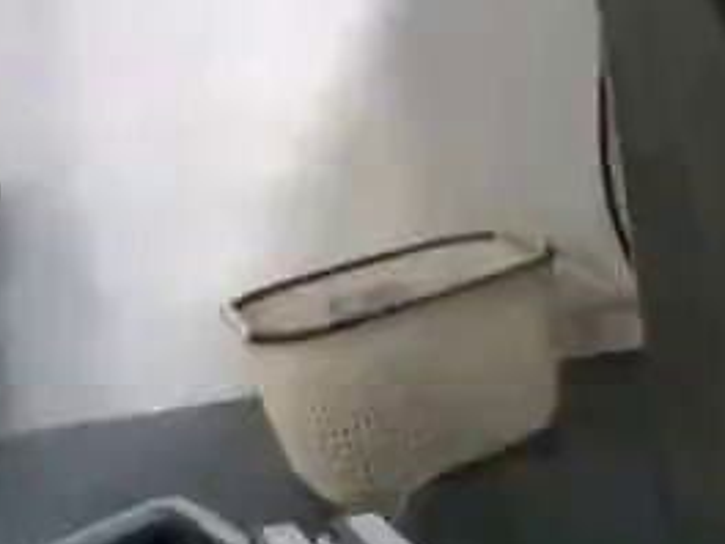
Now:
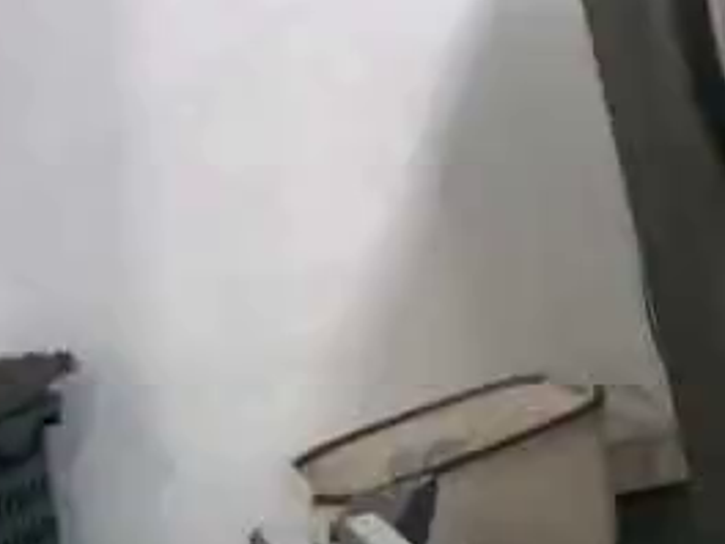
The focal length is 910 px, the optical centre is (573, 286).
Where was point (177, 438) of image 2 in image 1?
[108, 276]
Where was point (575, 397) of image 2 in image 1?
[525, 252]
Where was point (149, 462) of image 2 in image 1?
[79, 301]
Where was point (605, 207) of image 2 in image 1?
[567, 61]
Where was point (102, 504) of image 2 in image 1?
[29, 340]
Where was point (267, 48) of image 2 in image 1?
out of view
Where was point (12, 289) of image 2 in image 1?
out of view
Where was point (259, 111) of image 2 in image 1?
out of view
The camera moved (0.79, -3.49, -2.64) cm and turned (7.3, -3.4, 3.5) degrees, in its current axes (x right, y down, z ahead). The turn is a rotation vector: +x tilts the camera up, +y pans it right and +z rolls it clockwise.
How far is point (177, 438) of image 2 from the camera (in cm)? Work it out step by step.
In image 1: (108, 276)
Lens distortion: small
Corrected for the turn = (108, 276) rotated by (-7.3, 3.4, -3.5) degrees = (174, 417)
Parallax in y = 417 - 438 = -21 px
Pixels from centre = 417 - 286 = 131 px
Depth = (focal length * move down - pixels from centre * move ahead) / parallax = (910 * (-3.49) - 131 * (-2.64)) / (-21) = (-3175.9 - (-345.84)) / (-21) = -2830.06 / (-21) = 134.8 cm
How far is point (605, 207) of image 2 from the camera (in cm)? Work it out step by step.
In image 1: (567, 61)
Lens distortion: small
Corrected for the turn = (567, 61) rotated by (-7.3, 3.4, -3.5) degrees = (611, 180)
Parallax in y = 180 - 207 = -27 px
Pixels from centre = 180 - 286 = -106 px
Depth = (focal length * move down - pixels from centre * move ahead) / parallax = (910 * (-3.49) - (-106) * (-2.64)) / (-27) = (-3175.9 - 279.84) / (-27) = -3455.74 / (-27) = 128.0 cm
